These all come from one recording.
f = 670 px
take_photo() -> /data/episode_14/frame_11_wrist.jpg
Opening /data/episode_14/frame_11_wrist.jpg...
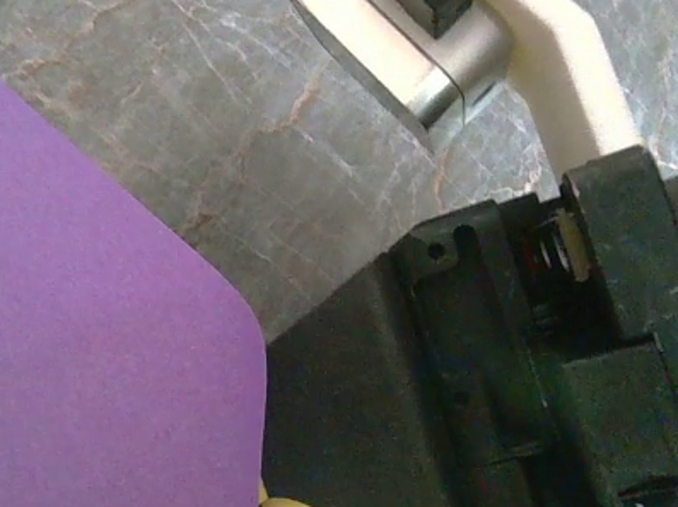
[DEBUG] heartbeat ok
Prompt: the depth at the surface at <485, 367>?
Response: approx. 11.7 centimeters

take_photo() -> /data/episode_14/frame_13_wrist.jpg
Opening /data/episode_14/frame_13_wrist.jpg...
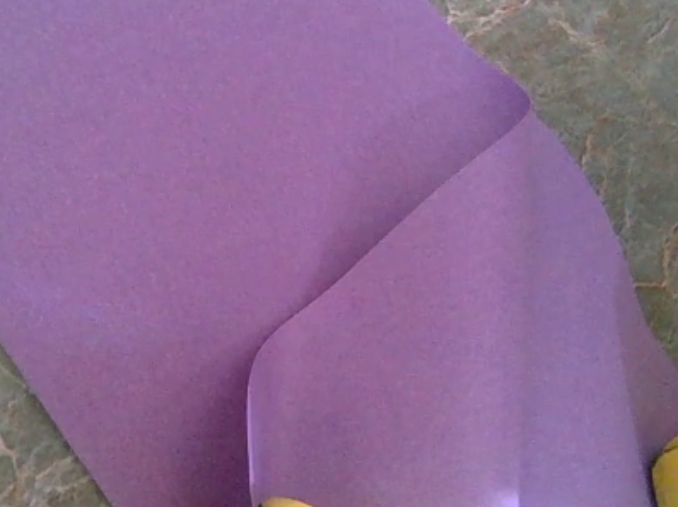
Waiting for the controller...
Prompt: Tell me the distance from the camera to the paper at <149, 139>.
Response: approx. 10.1 centimeters

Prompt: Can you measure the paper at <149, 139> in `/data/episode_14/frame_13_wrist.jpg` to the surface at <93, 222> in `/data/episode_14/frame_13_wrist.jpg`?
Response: approx. 1.6 centimeters

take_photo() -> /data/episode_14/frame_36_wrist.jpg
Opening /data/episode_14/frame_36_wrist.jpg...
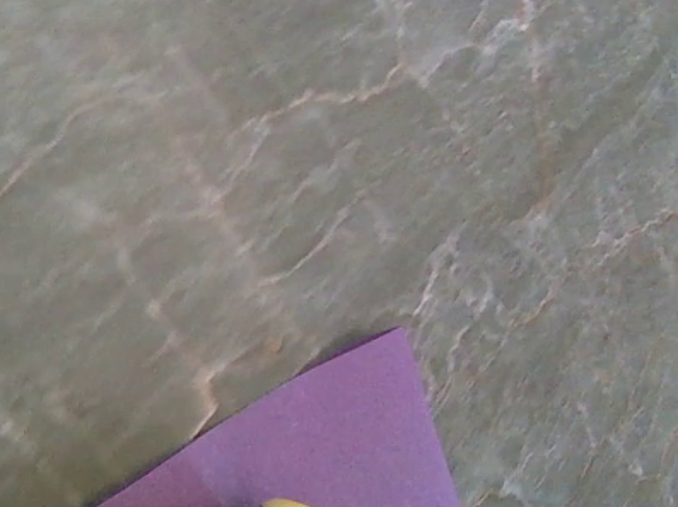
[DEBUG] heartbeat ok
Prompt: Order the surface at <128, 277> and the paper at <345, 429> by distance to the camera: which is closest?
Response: the surface at <128, 277>

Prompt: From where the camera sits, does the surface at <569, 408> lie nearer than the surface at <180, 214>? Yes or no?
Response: no

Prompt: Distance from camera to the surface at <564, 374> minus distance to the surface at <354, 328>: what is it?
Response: approx. 3.7 centimeters

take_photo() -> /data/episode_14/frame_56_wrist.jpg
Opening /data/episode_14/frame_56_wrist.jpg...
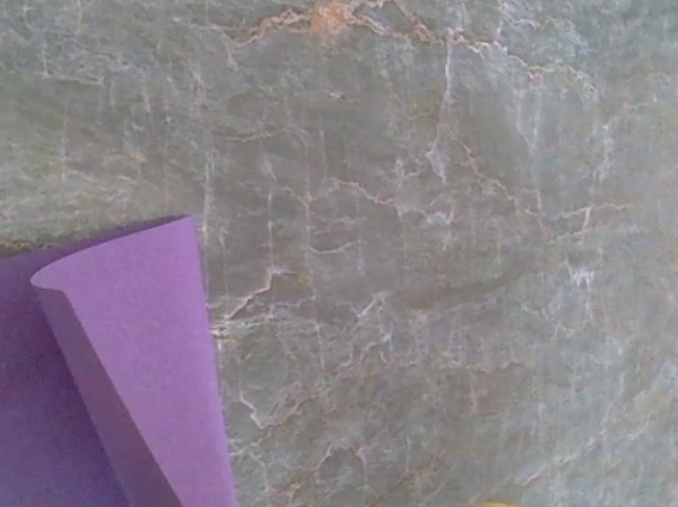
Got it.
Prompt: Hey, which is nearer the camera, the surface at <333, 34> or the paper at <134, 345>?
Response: the paper at <134, 345>

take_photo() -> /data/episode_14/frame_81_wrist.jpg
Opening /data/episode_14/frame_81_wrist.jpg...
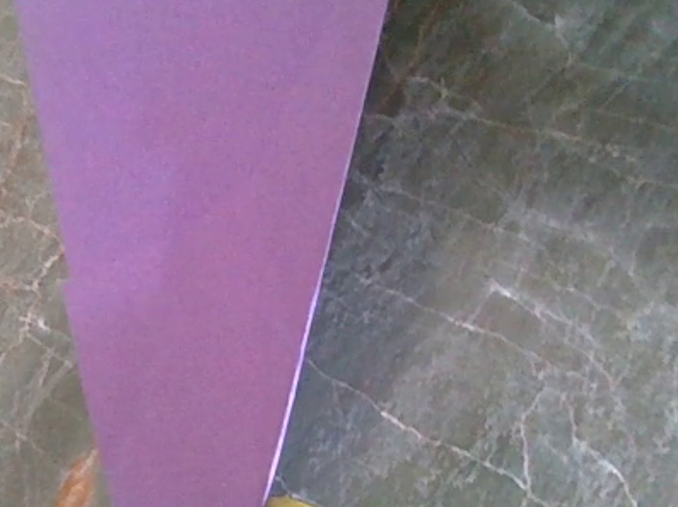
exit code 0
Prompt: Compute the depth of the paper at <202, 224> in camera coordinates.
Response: approx. 12.5 centimeters

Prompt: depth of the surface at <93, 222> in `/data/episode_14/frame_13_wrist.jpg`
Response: approx. 9.5 centimeters

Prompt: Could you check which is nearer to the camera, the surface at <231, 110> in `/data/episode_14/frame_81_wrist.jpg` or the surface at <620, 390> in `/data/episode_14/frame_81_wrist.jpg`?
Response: the surface at <620, 390> in `/data/episode_14/frame_81_wrist.jpg`

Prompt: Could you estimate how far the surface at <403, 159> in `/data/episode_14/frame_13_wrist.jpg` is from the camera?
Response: approx. 11.8 centimeters

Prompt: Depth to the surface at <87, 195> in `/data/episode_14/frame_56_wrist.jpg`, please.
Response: approx. 13.4 centimeters

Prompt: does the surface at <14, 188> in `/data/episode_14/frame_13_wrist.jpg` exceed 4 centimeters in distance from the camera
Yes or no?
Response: yes

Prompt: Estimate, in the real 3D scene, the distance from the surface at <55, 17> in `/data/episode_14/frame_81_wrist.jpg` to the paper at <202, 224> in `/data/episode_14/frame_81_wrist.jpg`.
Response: approx. 6.6 centimeters

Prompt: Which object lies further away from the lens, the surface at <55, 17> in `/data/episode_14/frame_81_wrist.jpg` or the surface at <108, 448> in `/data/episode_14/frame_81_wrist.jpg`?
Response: the surface at <55, 17> in `/data/episode_14/frame_81_wrist.jpg`

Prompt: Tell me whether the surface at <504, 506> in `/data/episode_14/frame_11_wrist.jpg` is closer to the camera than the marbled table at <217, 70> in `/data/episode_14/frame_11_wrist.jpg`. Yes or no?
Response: yes

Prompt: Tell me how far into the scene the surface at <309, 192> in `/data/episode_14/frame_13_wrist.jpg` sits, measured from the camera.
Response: approx. 10.9 centimeters

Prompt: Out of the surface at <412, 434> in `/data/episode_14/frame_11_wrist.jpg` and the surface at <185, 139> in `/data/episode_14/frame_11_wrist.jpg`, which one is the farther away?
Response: the surface at <185, 139> in `/data/episode_14/frame_11_wrist.jpg`

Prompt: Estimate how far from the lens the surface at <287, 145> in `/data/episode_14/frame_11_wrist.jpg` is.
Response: approx. 20.0 centimeters

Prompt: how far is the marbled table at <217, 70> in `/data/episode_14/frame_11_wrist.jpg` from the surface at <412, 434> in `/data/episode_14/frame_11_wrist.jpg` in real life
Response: approx. 12.5 centimeters

